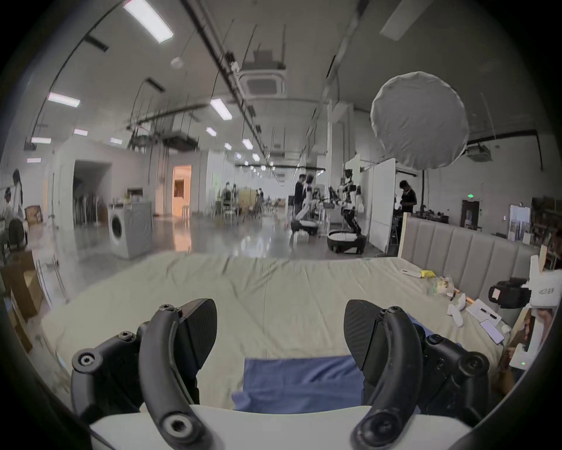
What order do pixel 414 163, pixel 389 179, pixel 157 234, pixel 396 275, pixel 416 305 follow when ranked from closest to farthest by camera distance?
1. pixel 416 305
2. pixel 396 275
3. pixel 414 163
4. pixel 389 179
5. pixel 157 234

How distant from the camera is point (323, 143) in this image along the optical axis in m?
6.851

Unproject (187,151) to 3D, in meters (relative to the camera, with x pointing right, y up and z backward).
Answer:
(-4.231, 3.340, -6.311)

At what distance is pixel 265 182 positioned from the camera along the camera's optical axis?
24.194ft

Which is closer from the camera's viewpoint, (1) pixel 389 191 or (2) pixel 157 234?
(1) pixel 389 191

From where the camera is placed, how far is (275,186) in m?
7.403

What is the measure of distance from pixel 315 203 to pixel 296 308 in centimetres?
381.3

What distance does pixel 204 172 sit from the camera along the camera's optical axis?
21.149 ft

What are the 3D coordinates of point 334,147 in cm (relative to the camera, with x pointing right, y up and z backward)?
(200.1, 297.7, -568.0)

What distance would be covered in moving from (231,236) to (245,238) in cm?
33.1

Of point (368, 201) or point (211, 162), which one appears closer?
point (368, 201)

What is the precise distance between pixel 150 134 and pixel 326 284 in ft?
26.960

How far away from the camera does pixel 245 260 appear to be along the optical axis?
3.518 feet

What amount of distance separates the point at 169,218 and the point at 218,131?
178.19 inches

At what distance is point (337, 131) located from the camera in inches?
219.33

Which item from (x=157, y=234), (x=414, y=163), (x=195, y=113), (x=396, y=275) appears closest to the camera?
(x=396, y=275)

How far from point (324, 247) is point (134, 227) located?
3.332 m

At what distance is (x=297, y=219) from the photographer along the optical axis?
4.304 meters

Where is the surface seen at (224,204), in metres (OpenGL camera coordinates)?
(-2.134, 0.799, -6.053)

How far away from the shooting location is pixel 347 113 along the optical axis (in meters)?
5.278

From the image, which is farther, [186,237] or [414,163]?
[186,237]

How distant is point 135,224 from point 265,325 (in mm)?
2486

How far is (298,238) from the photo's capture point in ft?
11.821
